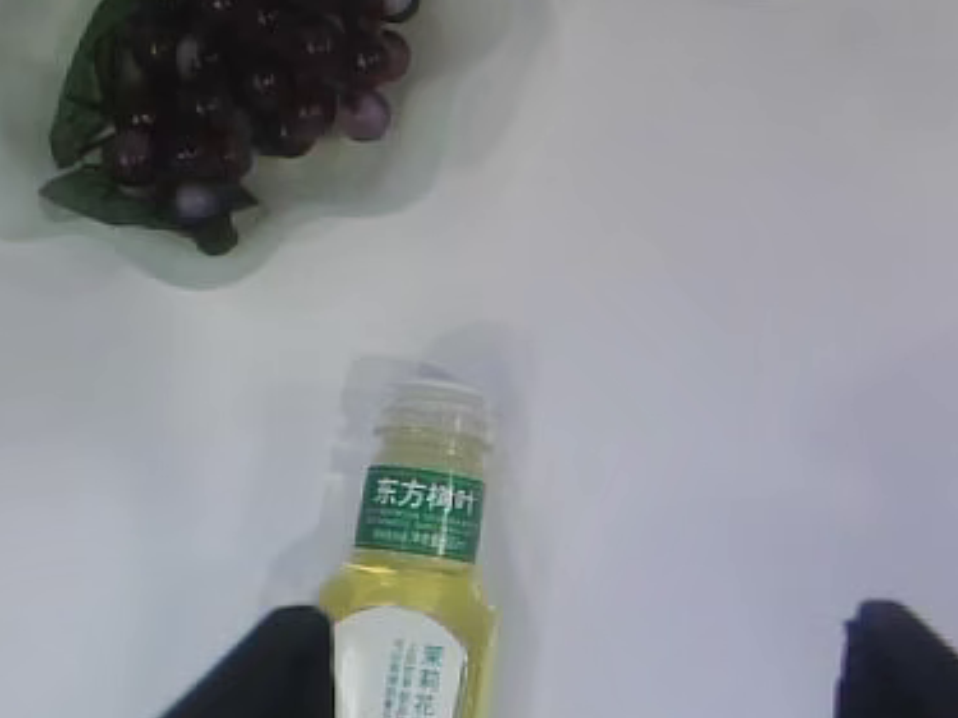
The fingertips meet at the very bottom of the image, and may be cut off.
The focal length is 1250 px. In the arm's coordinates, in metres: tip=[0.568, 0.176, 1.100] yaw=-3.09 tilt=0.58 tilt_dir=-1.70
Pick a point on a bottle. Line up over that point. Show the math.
Bottle: at (404, 709)
Going straight down, the gripper lands at: (472, 637)
Gap right in the picture ≈ -0.020 m
Gap up in the picture ≈ -0.021 m
Picture right, in the arm's axes = (cos(yaw), sin(yaw)) = (cos(-3.09), sin(-3.09)) = (-0.999, -0.052)
Picture up, in the arm's axes = (-sin(yaw), cos(yaw)) = (0.052, -0.999)
Move = gap right · picture right + gap up · picture up = -0.020 · (-0.999, -0.052) + (-0.021) · (0.052, -0.999) = (0.019, 0.022) m
Target = tip + move = (0.568, 0.176) + (0.019, 0.022) = (0.587, 0.198) m
Distance to move = √(0.019² + 0.022²) = 0.029 m
Lined up before the move (within 0.02 m)? 0.029 ≥ 0.02, so no
